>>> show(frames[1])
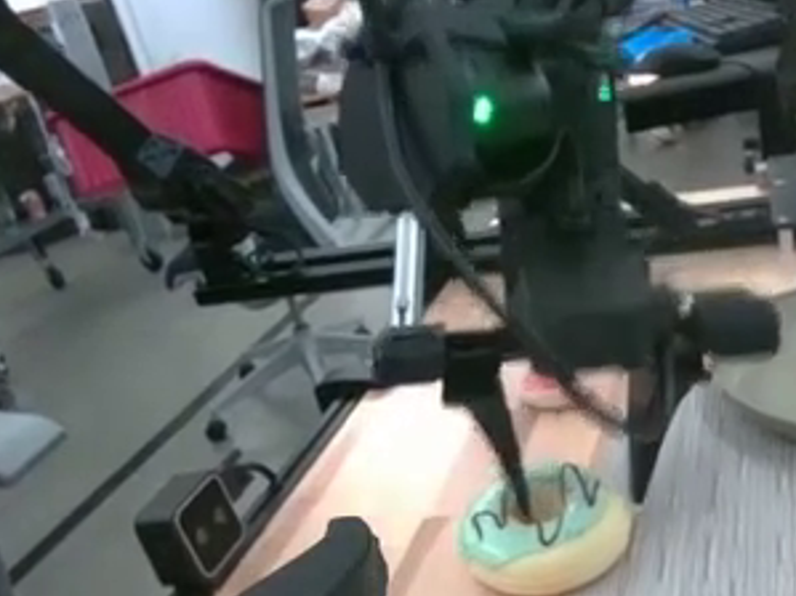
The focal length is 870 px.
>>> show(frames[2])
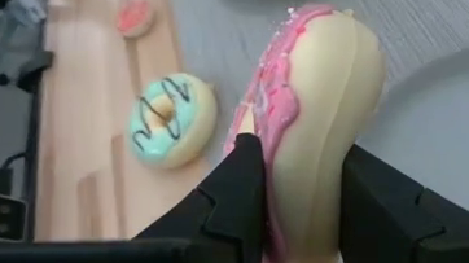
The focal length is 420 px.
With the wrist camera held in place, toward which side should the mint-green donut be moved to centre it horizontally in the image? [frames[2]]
right
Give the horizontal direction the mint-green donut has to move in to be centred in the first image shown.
left
